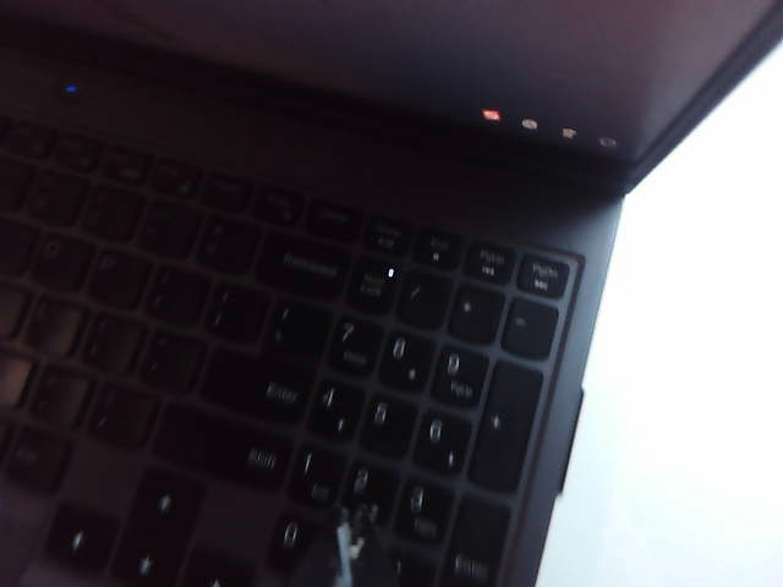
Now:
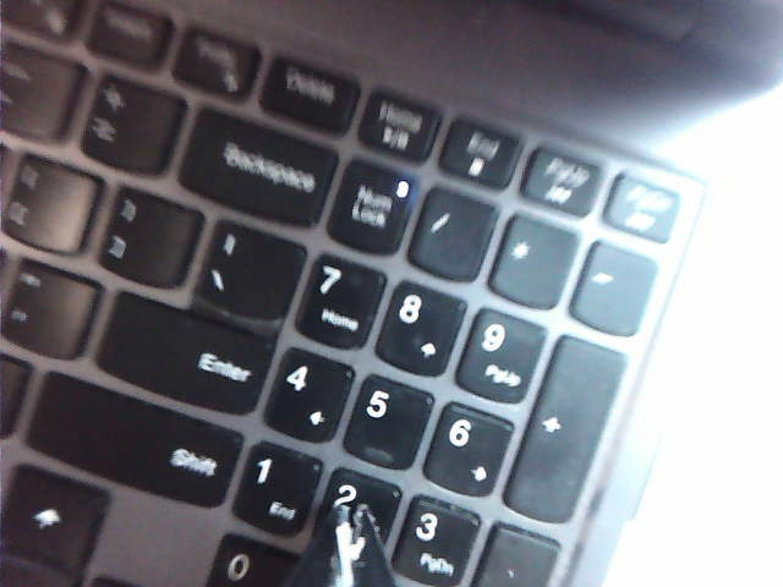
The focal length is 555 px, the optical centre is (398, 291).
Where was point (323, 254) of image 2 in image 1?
[343, 316]
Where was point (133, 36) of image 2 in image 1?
[229, 193]
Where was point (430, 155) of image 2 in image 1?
[407, 251]
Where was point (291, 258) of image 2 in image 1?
[323, 320]
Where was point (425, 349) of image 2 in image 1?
[410, 374]
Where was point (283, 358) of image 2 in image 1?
[319, 386]
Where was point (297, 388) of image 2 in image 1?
[328, 405]
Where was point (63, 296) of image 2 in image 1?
[183, 352]
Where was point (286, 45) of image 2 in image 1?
[319, 194]
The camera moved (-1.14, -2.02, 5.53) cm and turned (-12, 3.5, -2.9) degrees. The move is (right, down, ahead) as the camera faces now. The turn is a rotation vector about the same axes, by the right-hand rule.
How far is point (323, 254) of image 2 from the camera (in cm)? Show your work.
Match in image 1: (343, 316)
Lens distortion: small
Without the rotation = (343, 316) rotated by (12, -3.5, 2.9) degrees = (309, 195)
Disparity in y = 195 − 254 = -59 px
Pixels from centre = 195 − 291 = -96 px
Depth = (focal length × move down − pixels from centre × move ahead) / disparity = (555 × (-2.02) − (-96) × 5.53) / (-59) = (-1121.1 − (-530.88)) / (-59) = -590.22 / (-59) = 10.0 cm
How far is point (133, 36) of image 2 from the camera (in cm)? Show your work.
Match in image 1: (229, 193)
Lens distortion: small
Without the rotation = (229, 193) rotated by (12, -3.5, 2.9) degrees = (188, 53)
Disparity in x = 188 − 133 = 55 px
Pixels from centre = 188 − 398 = -210 px
Depth = (focal length × move right − pixels from centre × move ahead) / disparity = (555 × (-1.14) − (-210) × 5.53) / 55 = (-632.7 − (-1161.3)) / 55 = 528.6 / 55 = 9.6 cm
